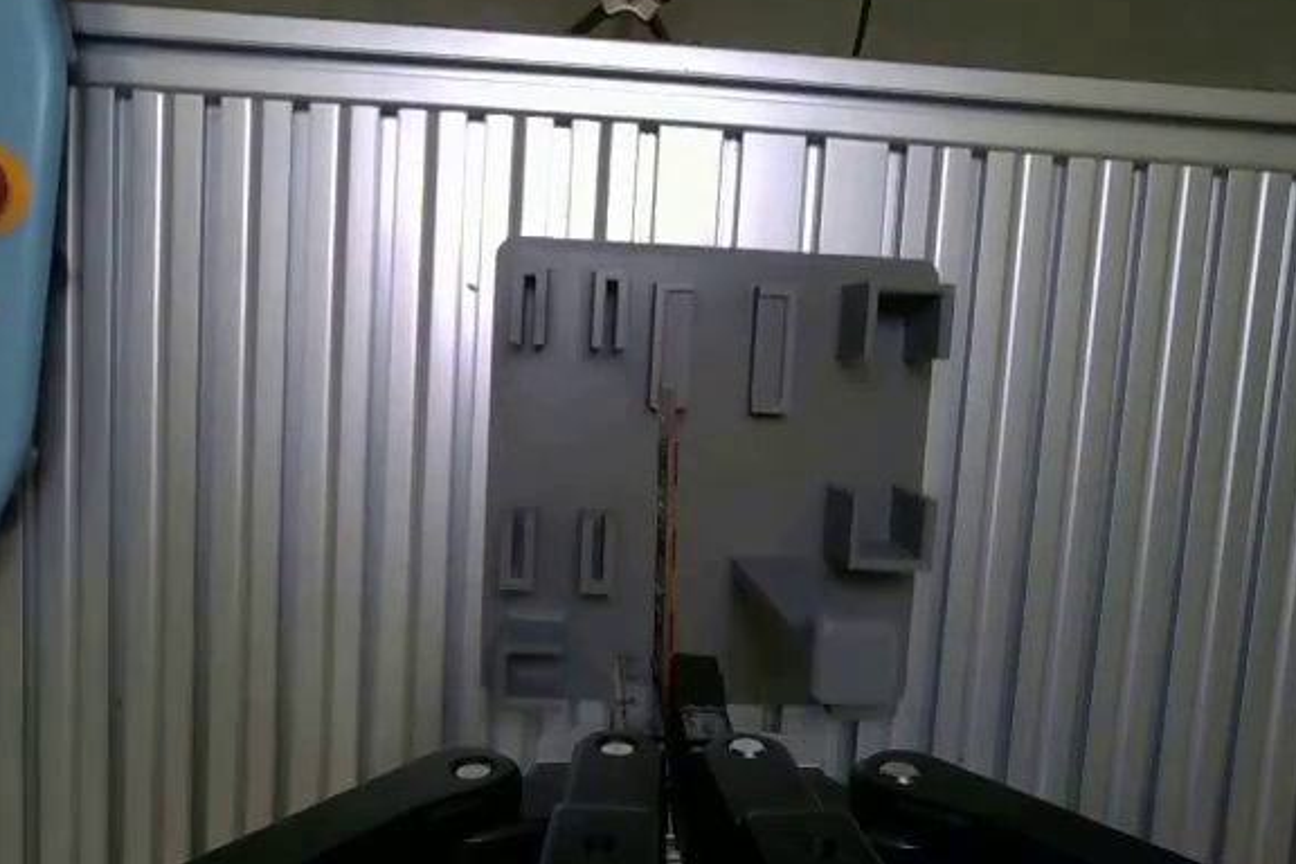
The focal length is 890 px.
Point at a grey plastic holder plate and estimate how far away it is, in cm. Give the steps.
Pixel: (797, 361)
Edge pixels: (488, 468), (919, 486)
Size in the image = √((919 - 488)² + (486 - 468)²) = 431 px
Actual size ≈ 20.5 cm
Distance = focal length × actual size / size in the image = 890 × 20.5 / 431 = 42.3 cm
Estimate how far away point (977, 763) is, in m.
0.44
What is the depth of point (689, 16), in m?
1.17
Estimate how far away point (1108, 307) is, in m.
0.43
